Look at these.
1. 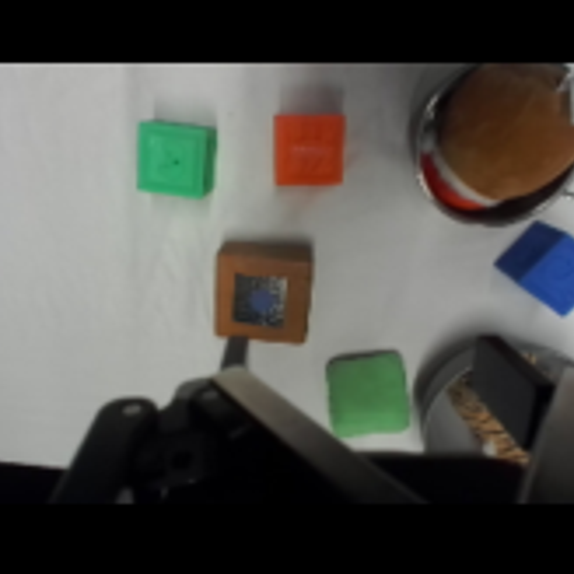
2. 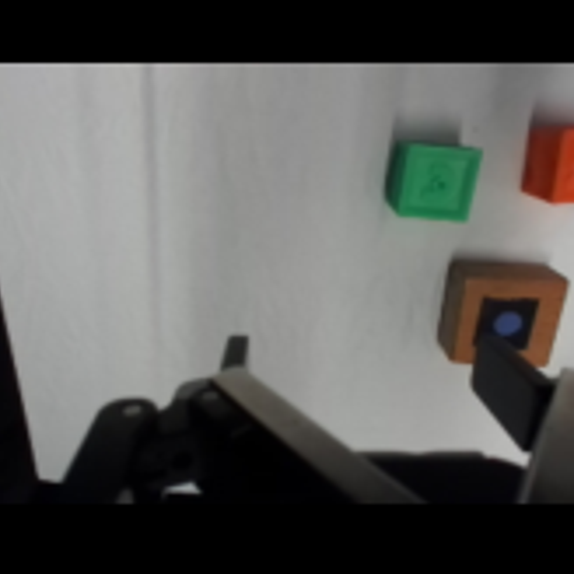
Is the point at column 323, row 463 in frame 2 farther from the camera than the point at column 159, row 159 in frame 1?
no
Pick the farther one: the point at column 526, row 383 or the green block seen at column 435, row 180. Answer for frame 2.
the green block seen at column 435, row 180
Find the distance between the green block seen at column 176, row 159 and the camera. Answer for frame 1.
~348 mm
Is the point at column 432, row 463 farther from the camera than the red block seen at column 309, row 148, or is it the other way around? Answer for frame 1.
the red block seen at column 309, row 148
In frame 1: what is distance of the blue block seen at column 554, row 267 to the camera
~366 mm
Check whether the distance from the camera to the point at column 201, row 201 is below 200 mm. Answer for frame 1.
no
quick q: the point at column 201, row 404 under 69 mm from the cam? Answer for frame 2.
no
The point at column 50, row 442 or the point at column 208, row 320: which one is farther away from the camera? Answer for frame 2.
the point at column 50, row 442
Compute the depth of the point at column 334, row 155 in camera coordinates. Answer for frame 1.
~339 mm
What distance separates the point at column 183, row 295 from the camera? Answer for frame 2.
~426 mm
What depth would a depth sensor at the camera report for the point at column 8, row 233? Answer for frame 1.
~422 mm
